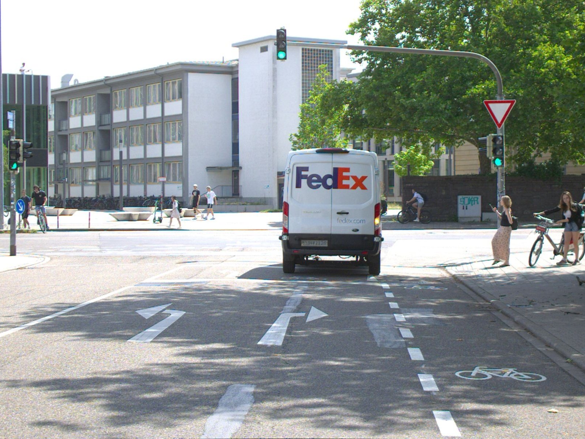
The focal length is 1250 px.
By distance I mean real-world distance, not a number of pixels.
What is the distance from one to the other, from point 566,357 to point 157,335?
4451mm

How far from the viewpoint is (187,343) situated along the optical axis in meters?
13.2

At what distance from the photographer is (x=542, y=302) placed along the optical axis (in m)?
18.8

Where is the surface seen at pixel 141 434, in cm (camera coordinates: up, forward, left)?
(-137, 808, 97)

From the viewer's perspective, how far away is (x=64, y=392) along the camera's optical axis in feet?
32.7

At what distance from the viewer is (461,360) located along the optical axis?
12227 millimetres

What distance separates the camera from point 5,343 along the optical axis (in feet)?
43.2

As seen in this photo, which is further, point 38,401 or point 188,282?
point 188,282

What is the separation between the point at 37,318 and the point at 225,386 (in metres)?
6.39

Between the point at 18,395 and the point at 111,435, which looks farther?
the point at 18,395

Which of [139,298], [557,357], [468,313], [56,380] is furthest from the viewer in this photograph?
[139,298]

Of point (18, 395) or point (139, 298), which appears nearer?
point (18, 395)

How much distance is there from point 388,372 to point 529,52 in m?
57.6

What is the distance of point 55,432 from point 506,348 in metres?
6.49

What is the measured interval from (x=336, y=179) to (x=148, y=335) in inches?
442

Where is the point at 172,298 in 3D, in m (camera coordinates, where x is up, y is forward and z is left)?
(-1.19, 19.09, 1.83)

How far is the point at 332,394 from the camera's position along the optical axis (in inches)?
390

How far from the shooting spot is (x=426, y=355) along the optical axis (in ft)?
41.2

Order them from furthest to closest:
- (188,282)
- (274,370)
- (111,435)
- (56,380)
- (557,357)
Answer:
(188,282), (557,357), (274,370), (56,380), (111,435)

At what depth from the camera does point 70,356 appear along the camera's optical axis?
12014 mm

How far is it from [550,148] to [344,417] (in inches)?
2337

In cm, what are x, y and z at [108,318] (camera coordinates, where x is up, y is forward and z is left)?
(-124, 1580, 232)

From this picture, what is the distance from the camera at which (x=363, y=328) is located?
15.2 m
